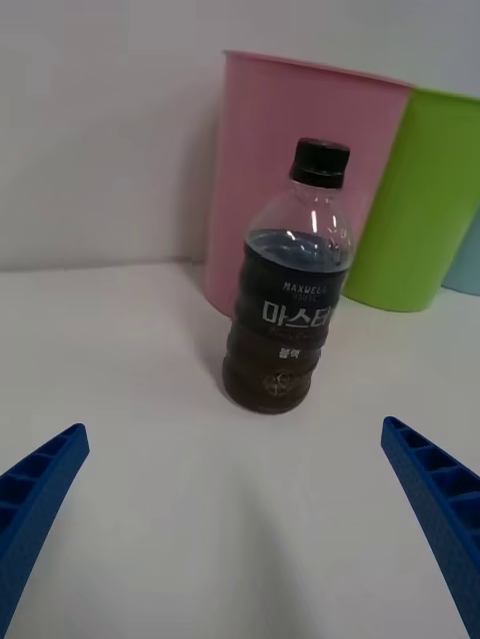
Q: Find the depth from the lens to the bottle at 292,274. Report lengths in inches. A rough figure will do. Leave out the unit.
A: 9
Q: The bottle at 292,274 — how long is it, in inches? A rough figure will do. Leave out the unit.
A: 7
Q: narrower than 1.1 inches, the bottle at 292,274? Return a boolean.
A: false
